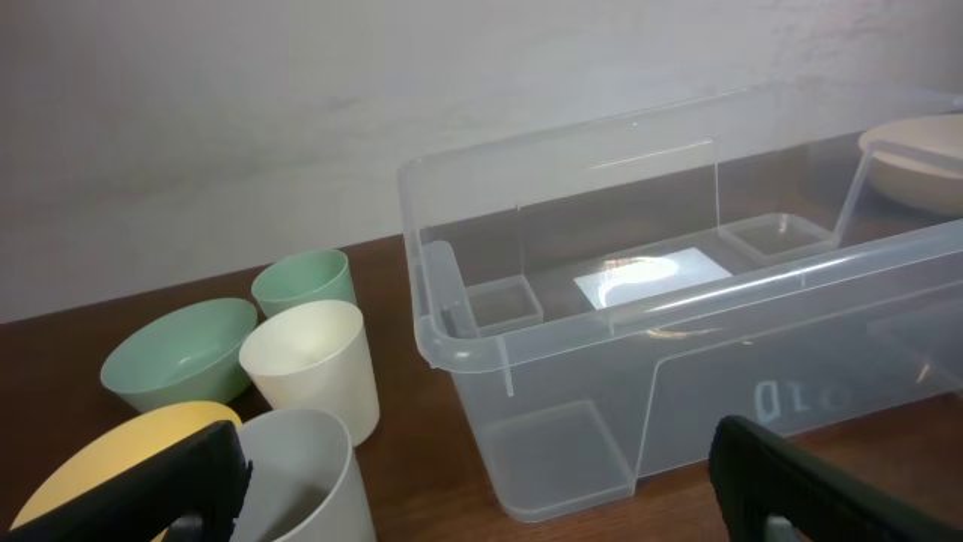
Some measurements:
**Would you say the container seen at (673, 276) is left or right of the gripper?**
Right for the container seen at (673, 276).

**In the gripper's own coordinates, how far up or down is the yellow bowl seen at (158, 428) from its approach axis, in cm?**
It's 15.8 centimeters down in the gripper's frame.

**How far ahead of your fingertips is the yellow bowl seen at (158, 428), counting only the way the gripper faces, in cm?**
It's 16.7 centimeters.

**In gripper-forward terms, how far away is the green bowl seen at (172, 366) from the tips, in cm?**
Approximately 28.1 centimeters.

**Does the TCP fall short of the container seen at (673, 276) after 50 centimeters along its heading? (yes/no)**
no

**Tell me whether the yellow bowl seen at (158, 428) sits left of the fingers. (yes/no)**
yes

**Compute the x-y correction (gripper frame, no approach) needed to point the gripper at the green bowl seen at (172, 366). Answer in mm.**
Move the gripper 278 millimeters to the left and 195 millimeters down.

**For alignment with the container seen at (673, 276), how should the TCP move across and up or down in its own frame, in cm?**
The in-plane displacement from the gripper axis to the container seen at (673, 276) amounts to 17.0 centimeters to the right and 12.3 centimeters down.

